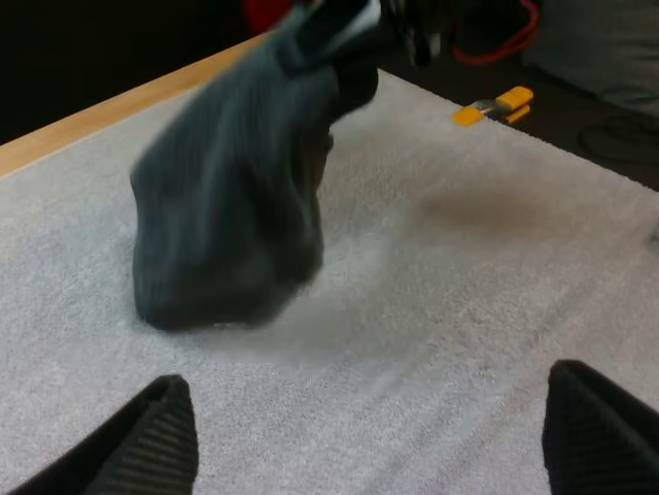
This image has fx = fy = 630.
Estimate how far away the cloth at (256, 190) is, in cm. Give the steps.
True span ≈ 13.1 cm
Edges: (172, 122), (321, 244)
Span in the image = √((321 - 172)² + (244 - 122)²) = 193 px
Depth = focal length × true span / span in the image = 630 × 13.1 / 193 = 42.8 cm
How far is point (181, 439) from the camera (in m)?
0.096
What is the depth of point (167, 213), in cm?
44.3
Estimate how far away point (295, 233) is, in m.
0.425
